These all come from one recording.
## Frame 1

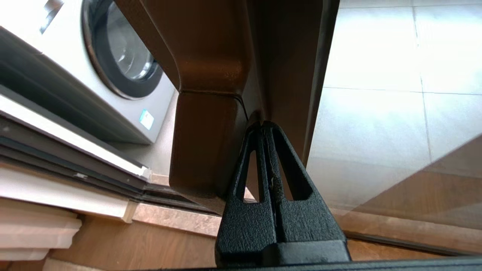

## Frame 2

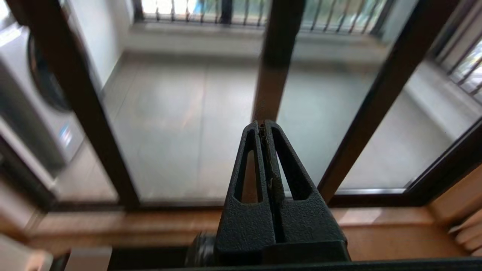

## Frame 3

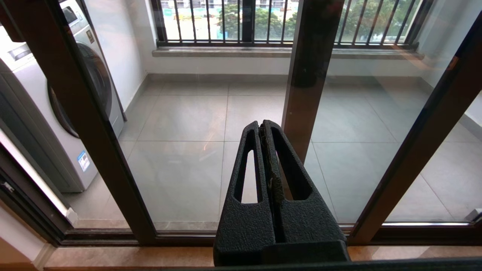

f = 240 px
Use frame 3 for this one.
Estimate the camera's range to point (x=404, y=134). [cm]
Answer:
59.5 cm
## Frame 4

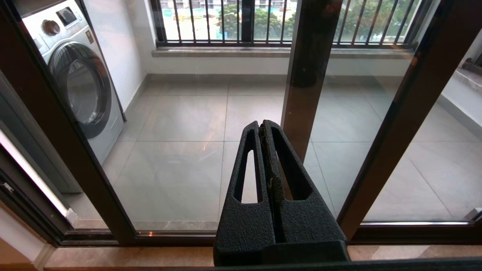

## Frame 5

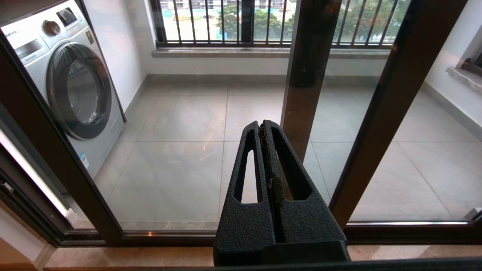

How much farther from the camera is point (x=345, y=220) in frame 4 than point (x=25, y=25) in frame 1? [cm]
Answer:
29.6 cm
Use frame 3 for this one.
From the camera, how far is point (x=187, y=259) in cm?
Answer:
111.4 cm
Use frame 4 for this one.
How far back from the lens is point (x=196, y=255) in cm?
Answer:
111.9 cm
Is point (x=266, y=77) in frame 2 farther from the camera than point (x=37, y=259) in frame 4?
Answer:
no
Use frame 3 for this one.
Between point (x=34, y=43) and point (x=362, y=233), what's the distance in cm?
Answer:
110.1 cm
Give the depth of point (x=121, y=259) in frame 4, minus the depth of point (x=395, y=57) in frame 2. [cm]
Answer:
55.5 cm
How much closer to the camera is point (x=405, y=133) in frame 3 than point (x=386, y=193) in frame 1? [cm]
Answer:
42.5 cm
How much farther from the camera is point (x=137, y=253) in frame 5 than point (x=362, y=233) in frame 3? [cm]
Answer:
24.7 cm
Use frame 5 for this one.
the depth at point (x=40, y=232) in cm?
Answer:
107.0 cm
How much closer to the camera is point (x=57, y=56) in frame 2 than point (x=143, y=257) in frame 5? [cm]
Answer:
55.3 cm
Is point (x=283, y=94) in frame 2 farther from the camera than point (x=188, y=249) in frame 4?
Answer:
no
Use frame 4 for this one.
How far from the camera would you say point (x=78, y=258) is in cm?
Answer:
113.3 cm
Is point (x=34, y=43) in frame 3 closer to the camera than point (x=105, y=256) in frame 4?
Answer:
yes
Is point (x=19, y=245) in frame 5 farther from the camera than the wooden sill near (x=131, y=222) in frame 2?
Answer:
no
